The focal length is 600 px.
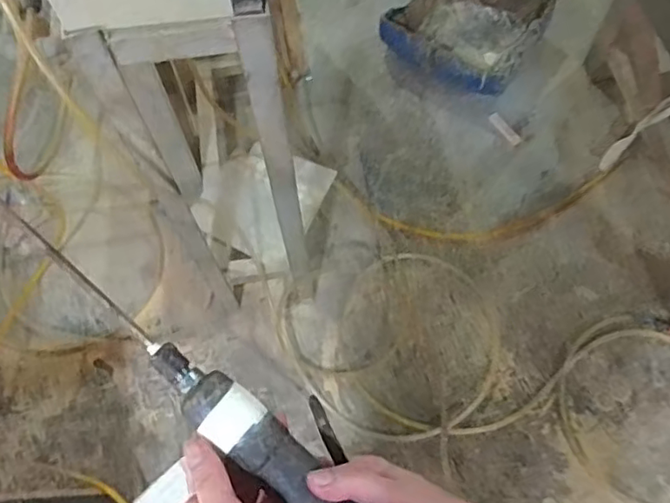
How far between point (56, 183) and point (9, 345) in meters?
0.406

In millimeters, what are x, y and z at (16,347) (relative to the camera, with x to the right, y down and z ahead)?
(-732, 219, 1388)

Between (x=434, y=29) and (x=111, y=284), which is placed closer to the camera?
(x=111, y=284)

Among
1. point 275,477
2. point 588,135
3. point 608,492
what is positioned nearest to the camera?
point 275,477

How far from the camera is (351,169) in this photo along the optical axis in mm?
1527

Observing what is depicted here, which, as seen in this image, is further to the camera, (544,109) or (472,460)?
(544,109)

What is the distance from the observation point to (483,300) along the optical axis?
1.415 metres

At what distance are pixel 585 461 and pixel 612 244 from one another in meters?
0.514

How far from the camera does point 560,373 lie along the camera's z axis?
1.355m

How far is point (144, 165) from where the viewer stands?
81.4 centimetres

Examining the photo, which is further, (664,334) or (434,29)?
(434,29)

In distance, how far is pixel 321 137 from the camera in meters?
1.545

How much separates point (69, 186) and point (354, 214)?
0.725 meters

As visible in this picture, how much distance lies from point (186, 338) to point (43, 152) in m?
0.605

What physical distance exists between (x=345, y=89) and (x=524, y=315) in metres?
0.757

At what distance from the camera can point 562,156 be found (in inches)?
61.00

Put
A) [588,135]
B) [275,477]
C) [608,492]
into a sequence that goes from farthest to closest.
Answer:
[588,135]
[608,492]
[275,477]

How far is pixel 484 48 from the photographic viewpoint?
1.703 meters

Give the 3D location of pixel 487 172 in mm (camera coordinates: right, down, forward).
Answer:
(396, -207, 1538)

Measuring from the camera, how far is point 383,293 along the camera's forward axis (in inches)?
55.80

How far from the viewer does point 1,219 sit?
4.814 feet

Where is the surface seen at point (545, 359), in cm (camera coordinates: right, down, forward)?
(47.5, 24.1, 136.5)

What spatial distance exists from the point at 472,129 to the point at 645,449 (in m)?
0.846
